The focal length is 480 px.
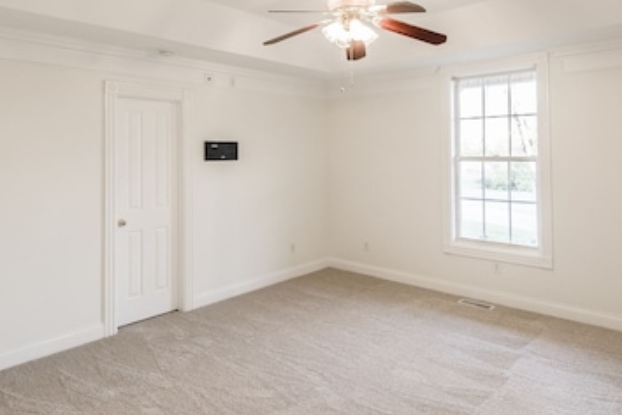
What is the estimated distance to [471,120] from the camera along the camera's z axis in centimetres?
490

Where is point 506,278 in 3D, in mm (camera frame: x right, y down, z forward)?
(1922, 668, 4708)

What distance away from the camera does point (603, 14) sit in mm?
3257

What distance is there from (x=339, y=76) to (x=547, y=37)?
2.45 metres

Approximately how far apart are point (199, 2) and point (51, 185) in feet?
5.99

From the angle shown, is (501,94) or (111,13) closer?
(111,13)

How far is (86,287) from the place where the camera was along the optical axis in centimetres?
415

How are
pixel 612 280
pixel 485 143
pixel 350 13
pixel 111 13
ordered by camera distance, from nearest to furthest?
1. pixel 350 13
2. pixel 111 13
3. pixel 612 280
4. pixel 485 143

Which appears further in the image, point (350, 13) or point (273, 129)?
point (273, 129)

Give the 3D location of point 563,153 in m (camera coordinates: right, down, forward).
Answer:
(2.29, -0.50, 4.20)

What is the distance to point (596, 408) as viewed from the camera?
2945 mm

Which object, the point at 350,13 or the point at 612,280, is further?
the point at 612,280

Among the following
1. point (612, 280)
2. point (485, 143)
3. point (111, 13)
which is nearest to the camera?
point (111, 13)

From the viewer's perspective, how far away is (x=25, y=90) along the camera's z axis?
364cm

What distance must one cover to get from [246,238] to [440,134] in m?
2.37

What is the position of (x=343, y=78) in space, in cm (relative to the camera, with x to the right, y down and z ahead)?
(40, -157, 561)

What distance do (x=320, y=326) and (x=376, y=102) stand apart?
2659mm

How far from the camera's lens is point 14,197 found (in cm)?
369

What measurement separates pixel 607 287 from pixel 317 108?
145 inches

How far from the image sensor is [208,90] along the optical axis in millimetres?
4811

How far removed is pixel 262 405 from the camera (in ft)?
10.3

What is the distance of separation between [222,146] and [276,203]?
1.05 m

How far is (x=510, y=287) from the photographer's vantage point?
4.69 meters
